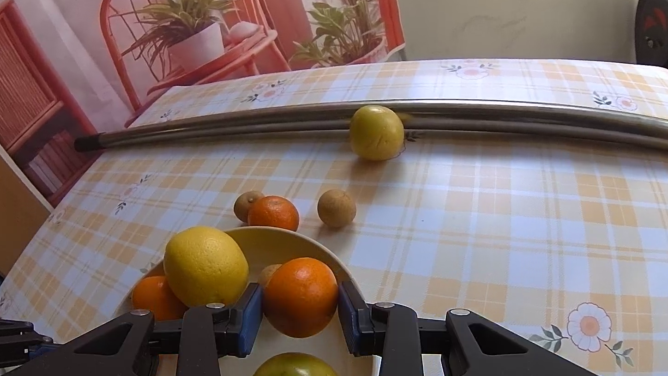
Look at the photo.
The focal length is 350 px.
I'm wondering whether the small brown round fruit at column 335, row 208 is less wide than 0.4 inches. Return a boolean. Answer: false
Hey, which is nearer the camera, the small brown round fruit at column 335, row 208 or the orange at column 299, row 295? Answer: The orange is the nearer one.
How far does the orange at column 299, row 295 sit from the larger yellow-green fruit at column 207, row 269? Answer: Approximately 3.5 inches.
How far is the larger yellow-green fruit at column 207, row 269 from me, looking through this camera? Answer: Depth: 7.8 inches.
